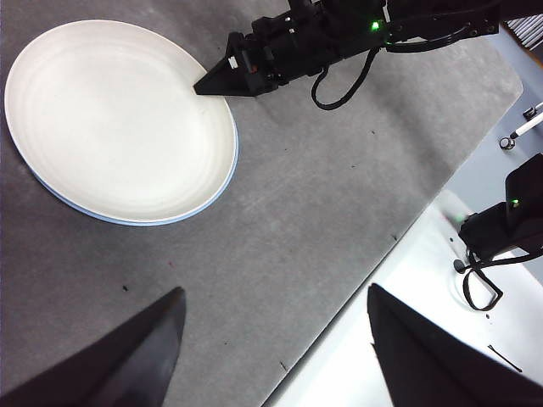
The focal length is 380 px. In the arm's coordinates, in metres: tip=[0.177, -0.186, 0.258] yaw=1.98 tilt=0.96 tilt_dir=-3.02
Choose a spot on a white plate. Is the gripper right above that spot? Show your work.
White plate: at (120, 119)
Where the gripper would land: (169, 384)
Gap right in the image ≈ -0.086 m
Gap up in the image ≈ 0.237 m
Image right, in the arm's axes = (cos(yaw), sin(yaw)) = (cos(1.98), sin(1.98)) = (-0.398, 0.917)
Image up, in the arm's axes = (-sin(yaw), cos(yaw)) = (-0.917, -0.398)
Move = gap right × image right + gap up × image up = -0.086 × (-0.398, 0.917) + 0.237 × (-0.917, -0.398) = (-0.183, -0.173) m
New position = tip + move = (0.177, -0.186) + (-0.183, -0.173) = (-0.006, -0.359) m
Length of the move = √((-0.183)² + (-0.173)²) = 0.252 m
Lined up (within 0.02 m)? 0.252 ≥ 0.02, so no
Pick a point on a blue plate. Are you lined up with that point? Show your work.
Blue plate: at (222, 189)
Where the gripper would land: (169, 384)
Gap right in the image ≈ 0.023 m
Gap up in the image ≈ 0.175 m
Image right, in the arm's axes = (cos(yaw), sin(yaw)) = (cos(1.98), sin(1.98)) = (-0.398, 0.917)
Image up, in the arm's axes = (-sin(yaw), cos(yaw)) = (-0.917, -0.398)
Move = gap right × image right + gap up × image up = 0.023 × (-0.398, 0.917) + 0.175 × (-0.917, -0.398) = (-0.170, -0.049) m
New position = tip + move = (0.177, -0.186) + (-0.170, -0.049) = (0.007, -0.235) m
Length of the move = √((-0.170)² + (-0.049)²) = 0.177 m
Lined up (within 0.02 m)? 0.177 ≥ 0.02, so no
